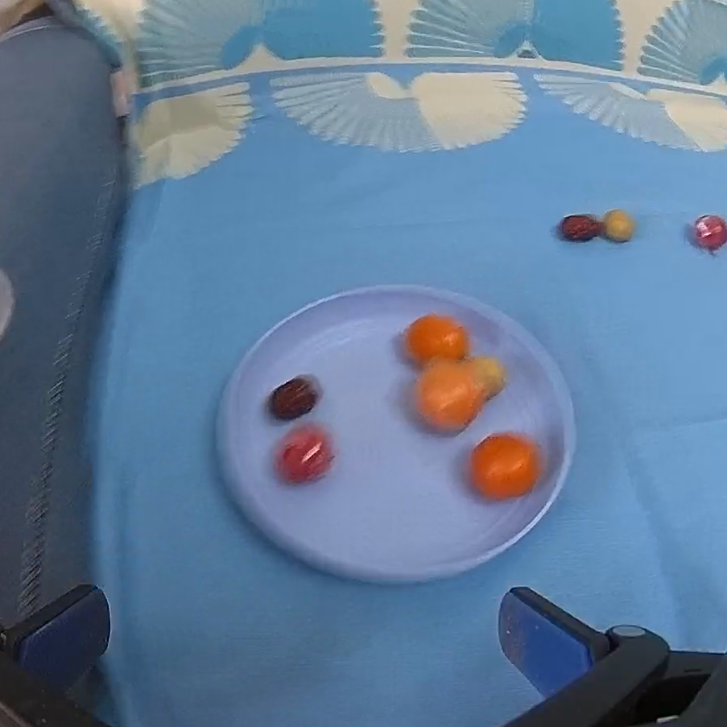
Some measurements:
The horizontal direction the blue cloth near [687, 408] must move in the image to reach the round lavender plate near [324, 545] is left.
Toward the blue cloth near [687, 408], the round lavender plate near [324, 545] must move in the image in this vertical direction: up.
